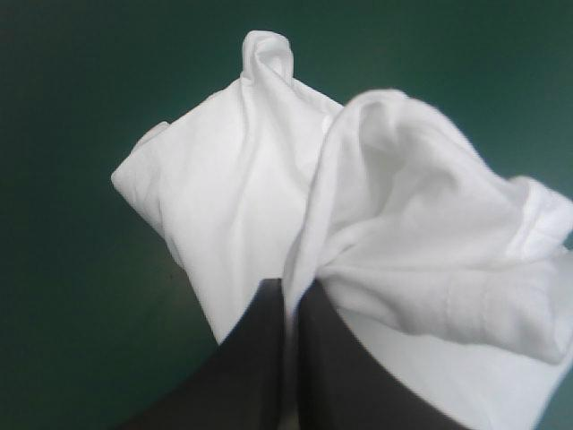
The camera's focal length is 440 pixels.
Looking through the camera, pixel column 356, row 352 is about 83mm away.
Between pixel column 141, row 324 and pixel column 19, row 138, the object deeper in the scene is pixel column 19, row 138.
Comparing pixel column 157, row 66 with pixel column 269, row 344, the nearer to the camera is pixel column 269, row 344.
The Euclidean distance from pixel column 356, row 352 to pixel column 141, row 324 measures 242mm.
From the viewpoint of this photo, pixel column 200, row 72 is 362mm away.
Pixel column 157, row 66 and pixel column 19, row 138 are 135mm apart.
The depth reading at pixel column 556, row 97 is 273mm.
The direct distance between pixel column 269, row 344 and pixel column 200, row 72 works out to 312mm.
